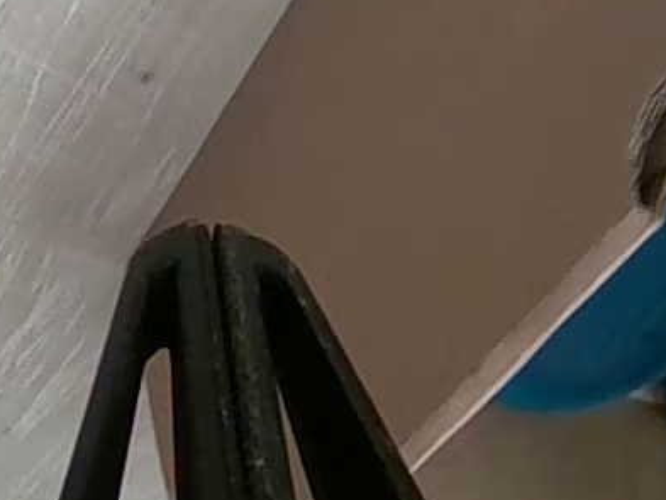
From where the picture was taken, the surface at (x=102, y=250) is about 31 cm away.
In camera coordinates, the surface at (x=266, y=78) has a depth of 28 cm.
Along the camera's viewing axis, the surface at (x=204, y=95) is 29 cm out.
The surface at (x=371, y=60) lies at a distance from the surface at (x=266, y=78) of about 5 cm.
The z-distance from the camera to the surface at (x=361, y=92) is 24 cm.
The camera is separated from the surface at (x=371, y=60) by 24 cm.
